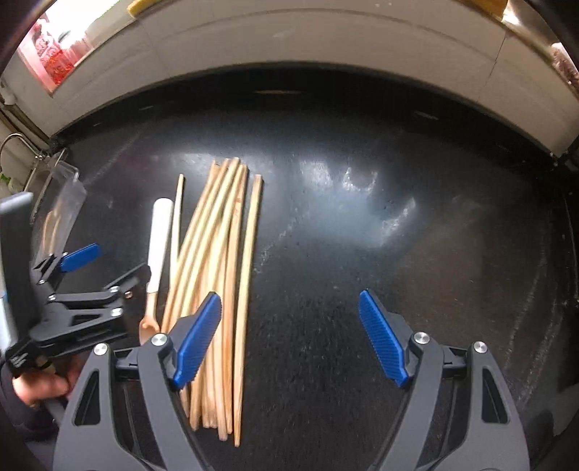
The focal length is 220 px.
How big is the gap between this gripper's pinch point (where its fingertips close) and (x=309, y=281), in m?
0.04

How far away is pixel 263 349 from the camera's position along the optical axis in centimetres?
15.0

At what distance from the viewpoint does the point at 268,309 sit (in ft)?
0.53

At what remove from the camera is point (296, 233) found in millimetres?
178

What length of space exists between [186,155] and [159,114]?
0.14 metres

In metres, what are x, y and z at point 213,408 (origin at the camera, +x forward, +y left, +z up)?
(0.129, 0.061, -0.134)

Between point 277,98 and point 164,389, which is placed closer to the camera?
point 164,389

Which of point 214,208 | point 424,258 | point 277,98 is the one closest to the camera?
point 424,258

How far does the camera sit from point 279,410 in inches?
5.19

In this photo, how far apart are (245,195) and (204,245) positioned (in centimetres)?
5.8

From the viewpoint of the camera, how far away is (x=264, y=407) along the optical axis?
13.3cm

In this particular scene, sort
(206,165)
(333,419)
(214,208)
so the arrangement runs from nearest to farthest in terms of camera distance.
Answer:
(333,419)
(214,208)
(206,165)

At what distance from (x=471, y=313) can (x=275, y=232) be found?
18.9cm

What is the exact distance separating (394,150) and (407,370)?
20.3 cm

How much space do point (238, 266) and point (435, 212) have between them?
0.589ft

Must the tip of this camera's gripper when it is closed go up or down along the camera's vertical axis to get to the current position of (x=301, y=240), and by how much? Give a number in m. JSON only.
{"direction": "up", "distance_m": 0.034}

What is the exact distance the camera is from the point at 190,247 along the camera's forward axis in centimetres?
17.4

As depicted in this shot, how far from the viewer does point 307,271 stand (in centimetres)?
16.7

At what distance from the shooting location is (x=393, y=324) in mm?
83

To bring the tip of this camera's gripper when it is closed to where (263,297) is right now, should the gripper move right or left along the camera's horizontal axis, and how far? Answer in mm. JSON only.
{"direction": "left", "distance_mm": 22}

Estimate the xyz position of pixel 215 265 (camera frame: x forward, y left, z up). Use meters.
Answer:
(0.168, 0.060, -0.022)

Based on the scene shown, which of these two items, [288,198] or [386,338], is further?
[288,198]

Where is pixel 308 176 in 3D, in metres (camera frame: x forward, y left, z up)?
(0.195, -0.015, 0.054)

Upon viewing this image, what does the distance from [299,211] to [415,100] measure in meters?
0.20

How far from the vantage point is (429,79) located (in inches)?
6.92

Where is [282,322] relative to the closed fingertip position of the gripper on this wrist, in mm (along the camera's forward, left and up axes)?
(26, 7, -26)

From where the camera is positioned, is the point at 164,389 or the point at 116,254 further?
the point at 116,254
